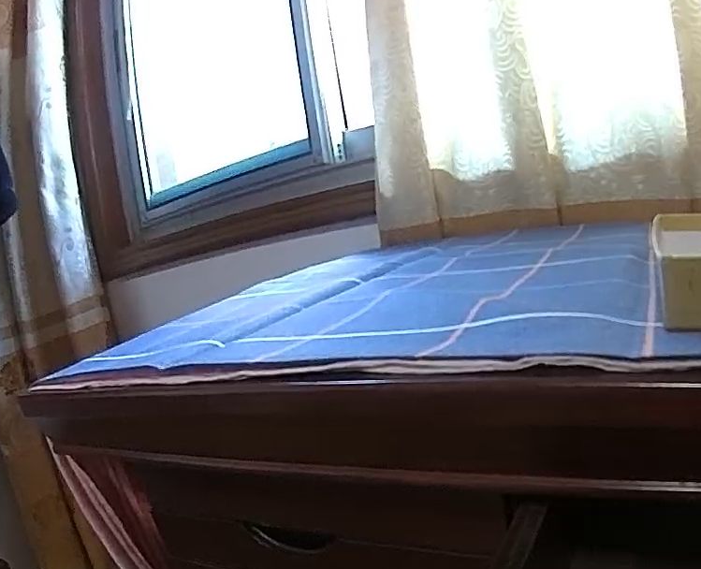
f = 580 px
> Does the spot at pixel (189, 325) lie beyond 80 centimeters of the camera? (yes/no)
no
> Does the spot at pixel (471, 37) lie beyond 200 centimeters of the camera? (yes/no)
no
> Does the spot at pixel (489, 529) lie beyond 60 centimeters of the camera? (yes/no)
no
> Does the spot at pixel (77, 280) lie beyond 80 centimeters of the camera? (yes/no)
yes
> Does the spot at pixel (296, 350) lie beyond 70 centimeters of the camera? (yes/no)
no
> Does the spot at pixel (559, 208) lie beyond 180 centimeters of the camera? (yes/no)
no
